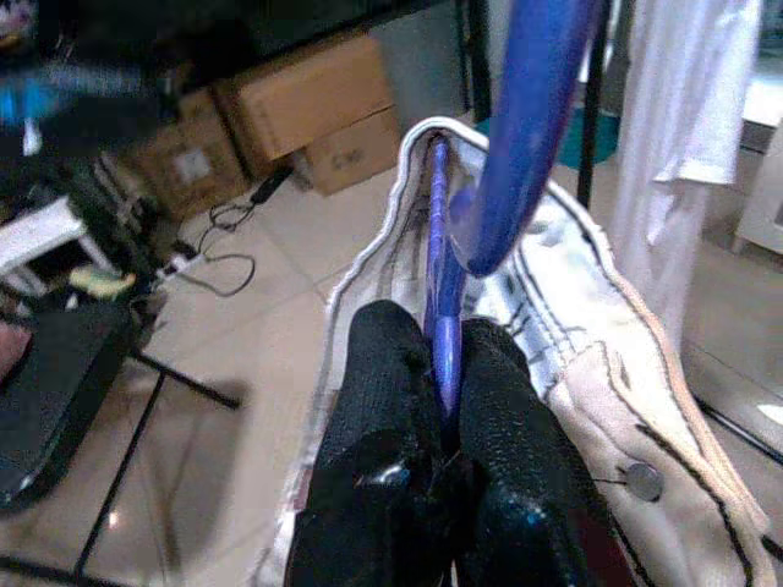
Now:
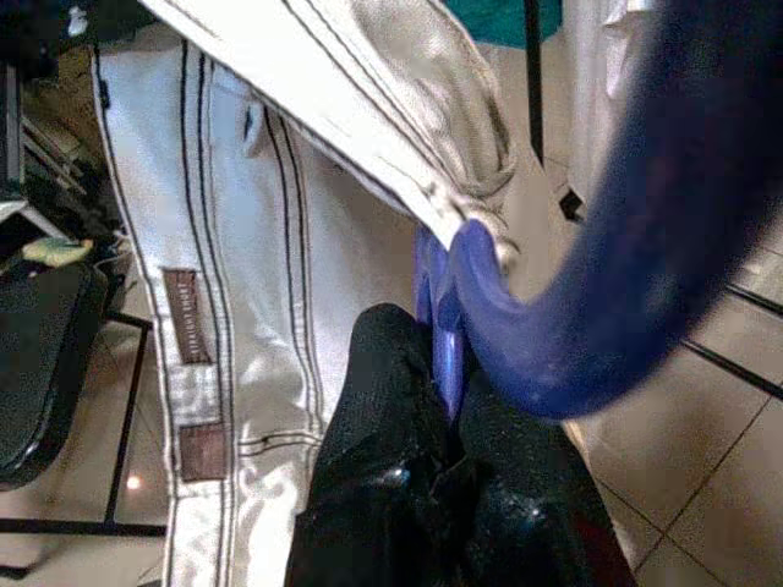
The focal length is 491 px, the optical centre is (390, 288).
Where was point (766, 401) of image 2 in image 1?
out of view
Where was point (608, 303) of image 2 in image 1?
on the gripper
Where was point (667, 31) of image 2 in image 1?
moved
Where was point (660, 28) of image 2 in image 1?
moved
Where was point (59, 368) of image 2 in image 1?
[75, 400]
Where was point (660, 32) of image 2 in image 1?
moved
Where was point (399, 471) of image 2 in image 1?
moved
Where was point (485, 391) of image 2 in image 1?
on the gripper
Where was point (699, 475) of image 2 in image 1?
out of view
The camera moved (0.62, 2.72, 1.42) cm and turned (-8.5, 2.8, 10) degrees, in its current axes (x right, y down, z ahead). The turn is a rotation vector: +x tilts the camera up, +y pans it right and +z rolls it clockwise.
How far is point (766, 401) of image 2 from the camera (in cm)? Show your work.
Match in image 1: out of view, so can't triangulate
Depth ≈ 76.9 cm
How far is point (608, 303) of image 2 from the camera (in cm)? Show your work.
Match in image 1: it moves with the camera, so can't triangulate
Depth ≈ 5.6 cm
